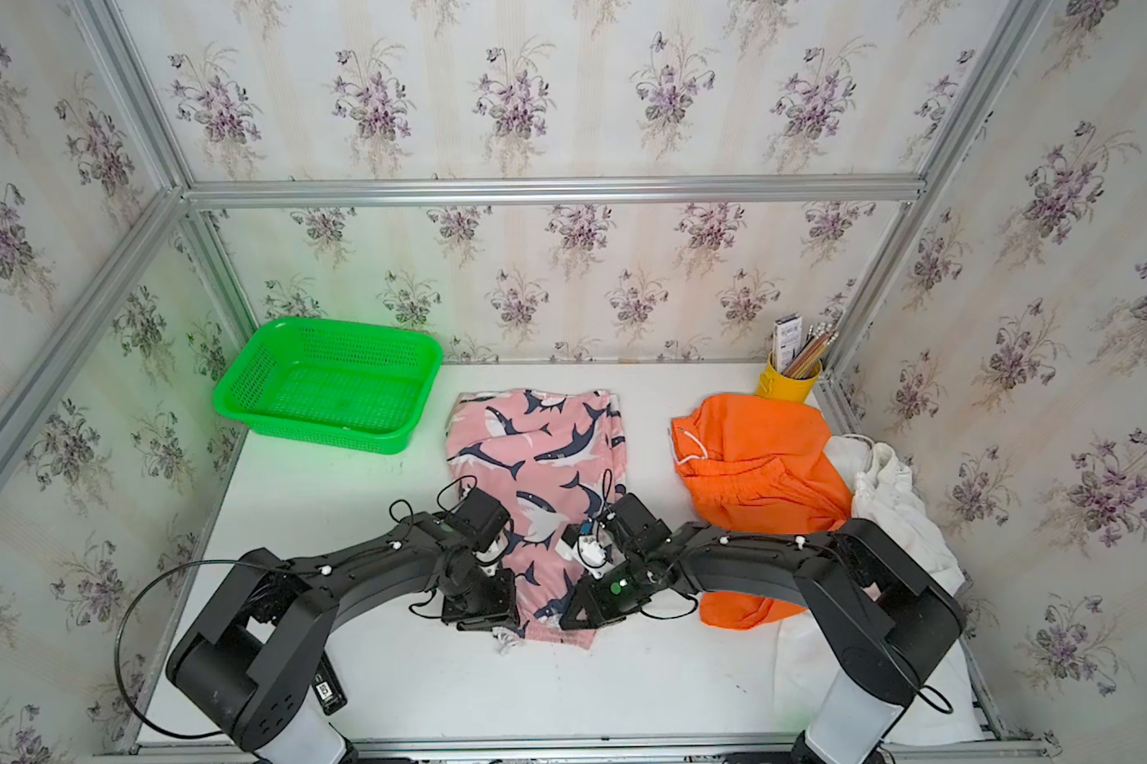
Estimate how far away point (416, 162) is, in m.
0.96
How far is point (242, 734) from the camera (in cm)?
44.1
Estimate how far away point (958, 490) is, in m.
0.94
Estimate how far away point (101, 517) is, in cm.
80.9
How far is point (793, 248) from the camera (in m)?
1.09
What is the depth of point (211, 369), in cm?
108.1
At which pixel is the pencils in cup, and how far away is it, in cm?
(798, 351), 109.0 cm
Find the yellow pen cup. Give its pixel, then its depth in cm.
(771, 383), 108.3 cm
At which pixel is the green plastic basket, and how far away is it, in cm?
(346, 385), 118.7 cm
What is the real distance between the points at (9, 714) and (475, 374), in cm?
86.9
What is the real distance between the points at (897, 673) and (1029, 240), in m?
0.69
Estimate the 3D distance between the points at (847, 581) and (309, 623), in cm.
43.0
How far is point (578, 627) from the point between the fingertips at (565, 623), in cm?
4.0
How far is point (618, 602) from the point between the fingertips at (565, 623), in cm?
11.7
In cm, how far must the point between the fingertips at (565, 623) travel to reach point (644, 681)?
13.5
